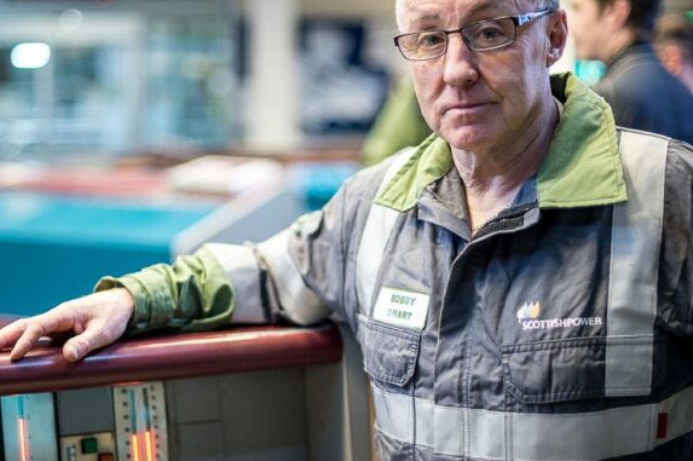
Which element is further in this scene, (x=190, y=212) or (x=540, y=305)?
(x=190, y=212)

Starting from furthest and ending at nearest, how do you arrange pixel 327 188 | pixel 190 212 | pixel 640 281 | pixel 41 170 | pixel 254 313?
pixel 41 170
pixel 327 188
pixel 190 212
pixel 254 313
pixel 640 281

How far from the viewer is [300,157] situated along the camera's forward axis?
7995mm

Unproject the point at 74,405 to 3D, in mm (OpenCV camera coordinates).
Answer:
(-400, 258, 1657)

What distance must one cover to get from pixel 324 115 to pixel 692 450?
417 inches

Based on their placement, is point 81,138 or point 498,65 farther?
point 81,138

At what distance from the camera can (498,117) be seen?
150 cm

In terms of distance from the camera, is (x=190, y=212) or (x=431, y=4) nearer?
(x=431, y=4)

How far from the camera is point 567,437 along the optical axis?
1.42 m

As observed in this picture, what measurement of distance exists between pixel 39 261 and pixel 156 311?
2.72 meters

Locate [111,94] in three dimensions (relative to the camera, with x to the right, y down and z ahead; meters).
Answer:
(-2.42, -1.39, 11.69)

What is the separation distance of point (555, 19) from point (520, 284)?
1.25ft

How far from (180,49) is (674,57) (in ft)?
27.6

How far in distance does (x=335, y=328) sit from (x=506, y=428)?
0.41m

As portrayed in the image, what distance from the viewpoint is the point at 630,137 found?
59.9 inches

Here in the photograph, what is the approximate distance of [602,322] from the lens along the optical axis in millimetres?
1420

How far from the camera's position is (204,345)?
1640mm

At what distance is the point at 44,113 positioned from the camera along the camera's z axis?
37.8ft

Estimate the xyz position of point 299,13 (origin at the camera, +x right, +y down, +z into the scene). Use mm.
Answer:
(-496, -2268, 11986)

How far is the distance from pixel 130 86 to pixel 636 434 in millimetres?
10672

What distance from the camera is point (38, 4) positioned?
11.1 m

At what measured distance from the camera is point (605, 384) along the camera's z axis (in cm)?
142

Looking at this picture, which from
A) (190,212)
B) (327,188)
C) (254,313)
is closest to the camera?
(254,313)
